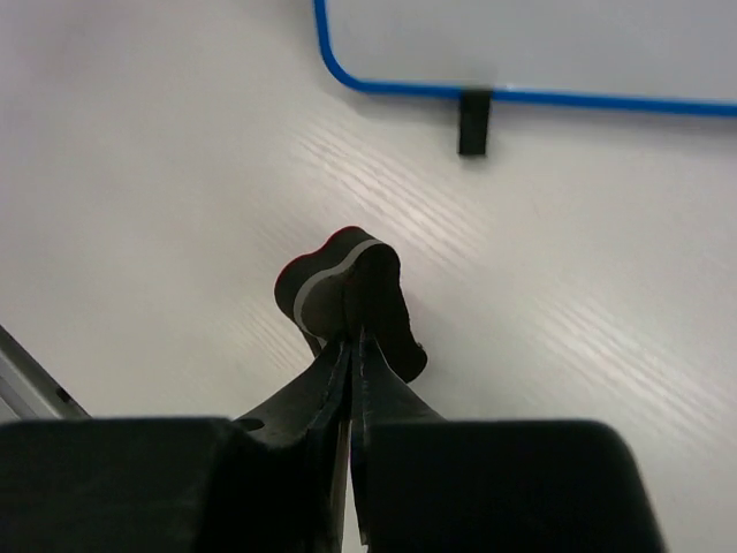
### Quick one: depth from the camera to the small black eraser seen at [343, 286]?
14.1 cm

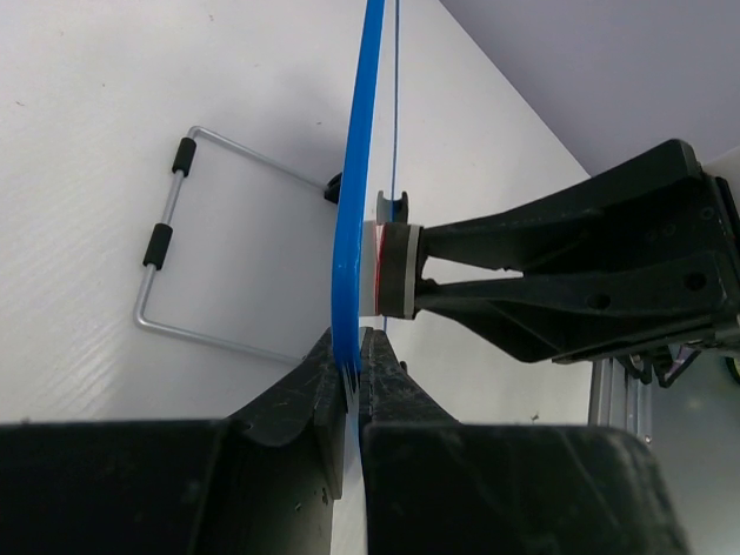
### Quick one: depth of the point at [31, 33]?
27.1 cm

